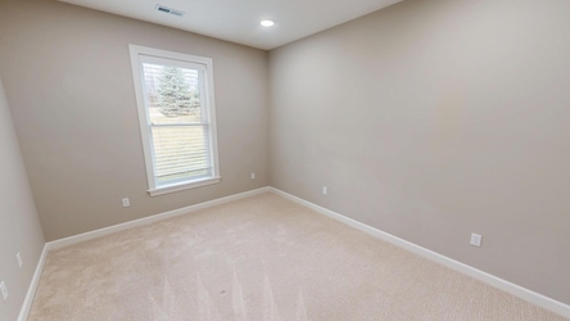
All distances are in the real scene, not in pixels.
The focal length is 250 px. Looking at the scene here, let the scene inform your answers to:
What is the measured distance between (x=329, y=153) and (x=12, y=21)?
3.35m

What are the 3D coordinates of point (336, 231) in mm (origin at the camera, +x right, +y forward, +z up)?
(619, 2959, -862)

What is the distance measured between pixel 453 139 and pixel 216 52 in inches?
118

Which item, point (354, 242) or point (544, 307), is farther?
point (354, 242)

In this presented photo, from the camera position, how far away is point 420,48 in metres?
2.27

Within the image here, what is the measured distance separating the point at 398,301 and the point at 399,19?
96.8 inches

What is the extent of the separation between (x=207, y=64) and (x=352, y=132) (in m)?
2.11

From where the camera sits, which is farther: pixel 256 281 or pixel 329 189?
pixel 329 189

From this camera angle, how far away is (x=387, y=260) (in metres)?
2.40

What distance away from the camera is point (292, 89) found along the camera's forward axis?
362 centimetres

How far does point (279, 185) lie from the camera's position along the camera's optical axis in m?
4.18

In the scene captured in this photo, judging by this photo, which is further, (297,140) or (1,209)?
(297,140)

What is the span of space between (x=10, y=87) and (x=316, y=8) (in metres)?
2.89

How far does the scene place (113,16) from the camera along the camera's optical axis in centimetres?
259

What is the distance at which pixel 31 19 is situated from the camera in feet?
7.19

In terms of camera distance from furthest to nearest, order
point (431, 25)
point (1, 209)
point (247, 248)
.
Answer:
1. point (247, 248)
2. point (431, 25)
3. point (1, 209)

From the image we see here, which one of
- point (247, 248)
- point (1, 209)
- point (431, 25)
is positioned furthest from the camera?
point (247, 248)

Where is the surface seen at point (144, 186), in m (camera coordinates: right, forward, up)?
(-1.76, 3.05, -0.34)

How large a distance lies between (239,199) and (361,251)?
6.92ft

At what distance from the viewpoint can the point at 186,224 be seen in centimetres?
312

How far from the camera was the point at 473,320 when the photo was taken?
1.71 metres

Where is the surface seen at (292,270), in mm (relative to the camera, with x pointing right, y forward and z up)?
(60, 2232, -1005)

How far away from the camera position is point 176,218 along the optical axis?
3.26 m
